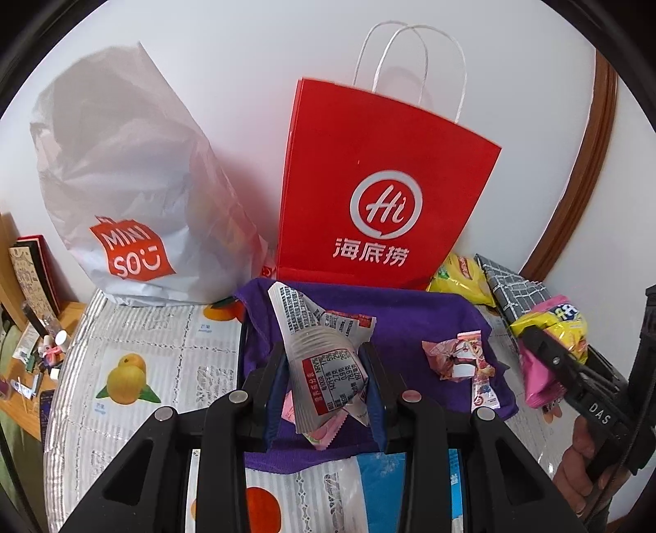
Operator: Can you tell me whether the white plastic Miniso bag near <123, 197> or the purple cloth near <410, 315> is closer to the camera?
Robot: white plastic Miniso bag
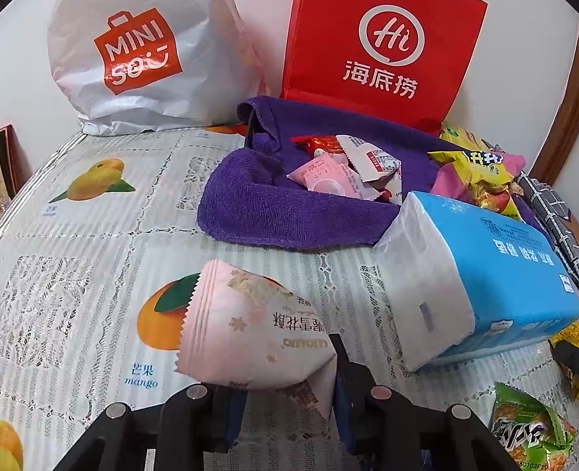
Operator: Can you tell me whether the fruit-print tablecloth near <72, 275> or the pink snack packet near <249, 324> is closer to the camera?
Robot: pink snack packet
